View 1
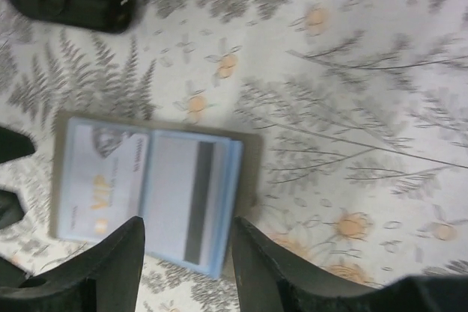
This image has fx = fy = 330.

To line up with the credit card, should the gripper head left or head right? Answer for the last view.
Left
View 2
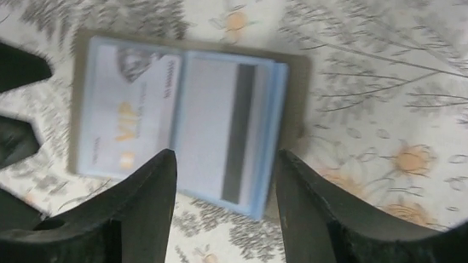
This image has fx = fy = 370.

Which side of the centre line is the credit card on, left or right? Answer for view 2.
Left
